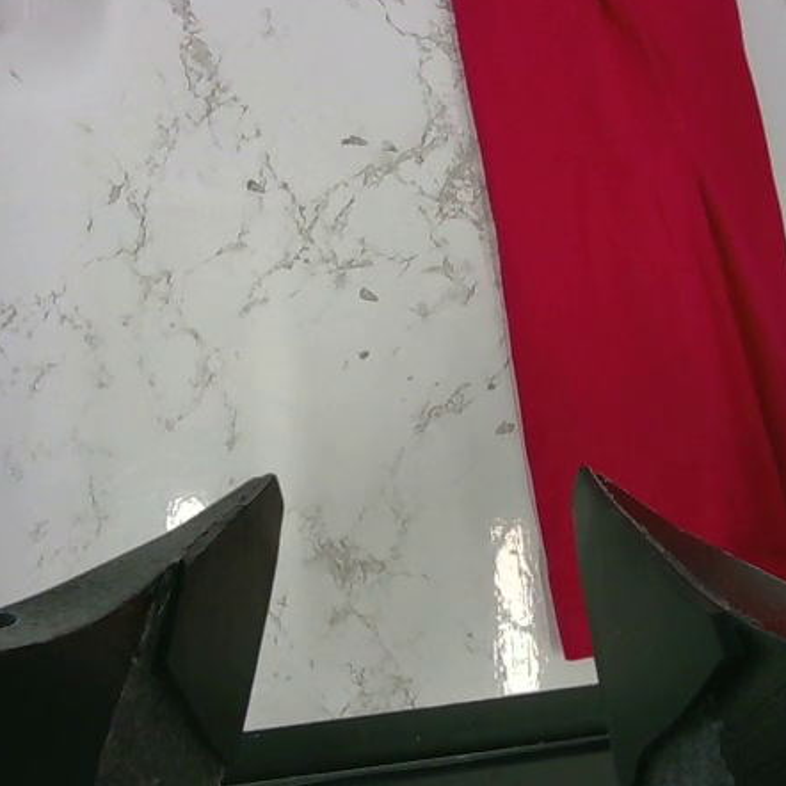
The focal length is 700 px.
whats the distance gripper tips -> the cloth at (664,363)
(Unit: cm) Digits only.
28.9
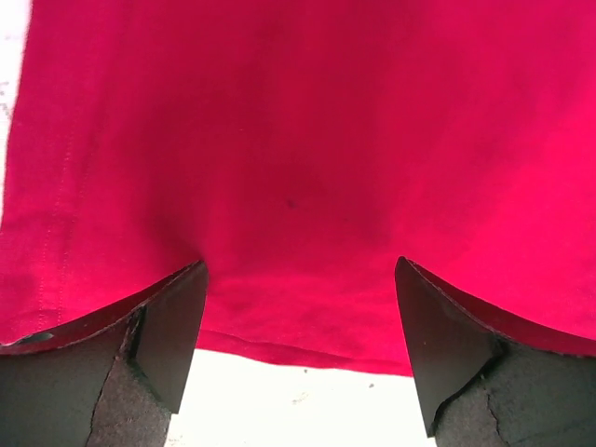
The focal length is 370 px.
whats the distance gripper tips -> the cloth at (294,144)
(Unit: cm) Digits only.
5.1
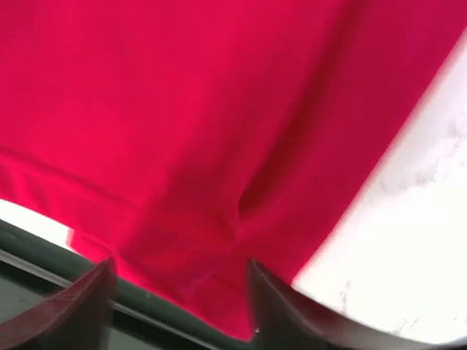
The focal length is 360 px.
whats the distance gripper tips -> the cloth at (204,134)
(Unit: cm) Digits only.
5.7
